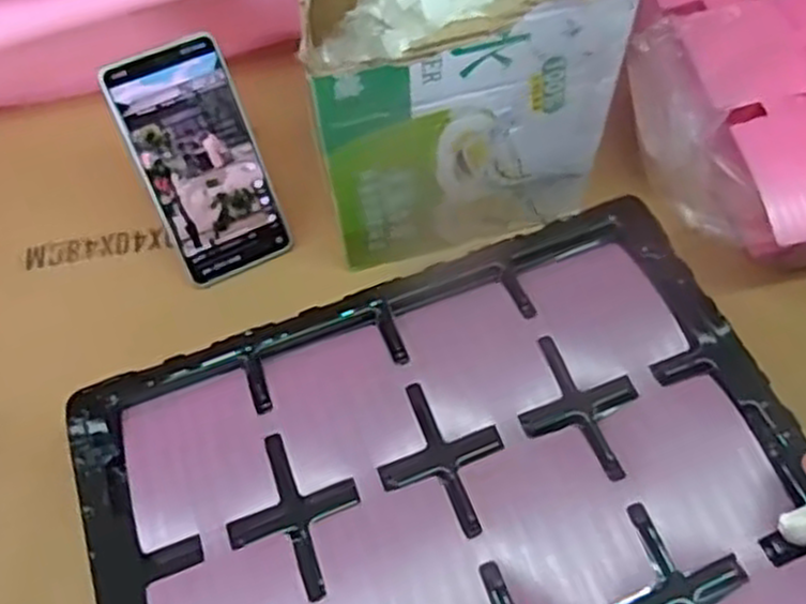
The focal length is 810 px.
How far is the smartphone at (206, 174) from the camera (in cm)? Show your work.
Opposite edges: (154, 49), (246, 270)
Physical size parallel to the image plane: about 16.5 cm
Apparent size = sqrt((246 - 154)^2 + (270 - 49)^2) = 239 px
Distance from the camera = focal length * physical size / apparent size = 810 * 16.5 / 239 = 55.9 cm
